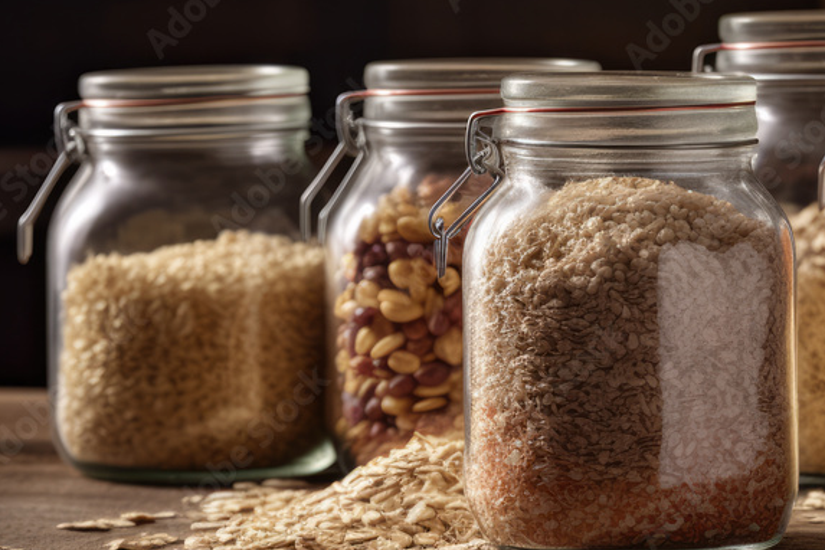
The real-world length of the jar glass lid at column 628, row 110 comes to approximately 3.1 in.
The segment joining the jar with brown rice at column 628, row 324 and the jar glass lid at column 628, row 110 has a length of 2.6 in.
